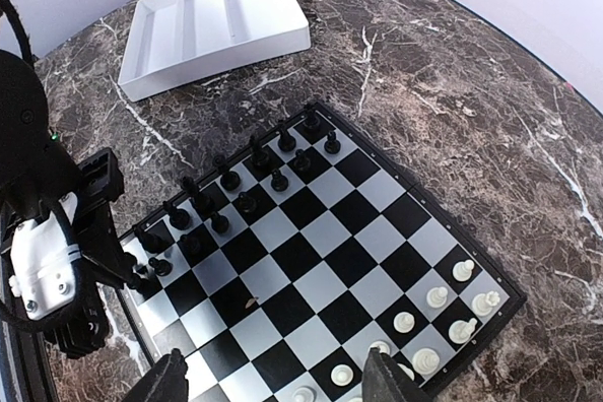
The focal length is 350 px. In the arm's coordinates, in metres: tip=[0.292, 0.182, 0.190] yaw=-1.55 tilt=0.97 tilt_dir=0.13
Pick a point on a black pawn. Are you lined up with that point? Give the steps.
Black pawn: pixel (279, 182)
Spot straight below the gripper: (312, 374)
Gap right in the picture ≈ -0.022 m
Gap up in the picture ≈ 0.165 m
Picture right, in the arm's axes = (cos(yaw), sin(yaw)) = (cos(-1.55), sin(-1.55)) = (0.021, -1.000)
Picture up, in the arm's axes = (-sin(yaw), cos(yaw)) = (1.000, 0.021)
Move = gap right · picture right + gap up · picture up = -0.022 · (0.021, -1.000) + 0.165 · (1.000, 0.021) = (0.165, 0.025) m
Goal = tip + move = (0.292, 0.182) + (0.165, 0.025) = (0.457, 0.207) m
Distance to move = √(0.165² + 0.025²) = 0.167 m
Lined up (within 0.02 m)? 0.167 ≥ 0.02, so no
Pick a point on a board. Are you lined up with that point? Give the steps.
Board: pixel (286, 296)
Spot straight below the gripper: (312, 374)
Gap right in the picture ≈ -0.019 m
Gap up in the picture ≈ 0.062 m
Picture right, in the arm's axes = (cos(yaw), sin(yaw)) = (cos(-1.55), sin(-1.55)) = (0.021, -1.000)
Picture up, in the arm's axes = (-sin(yaw), cos(yaw)) = (1.000, 0.021)
Move = gap right · picture right + gap up · picture up = -0.019 · (0.021, -1.000) + 0.062 · (1.000, 0.021) = (0.062, 0.020) m
Goal = tip + move = (0.292, 0.182) + (0.062, 0.020) = (0.354, 0.202) m
Distance to move = √(0.062² + 0.020²) = 0.065 m
Lined up (within 0.02 m)? 0.065 ≥ 0.02, so no
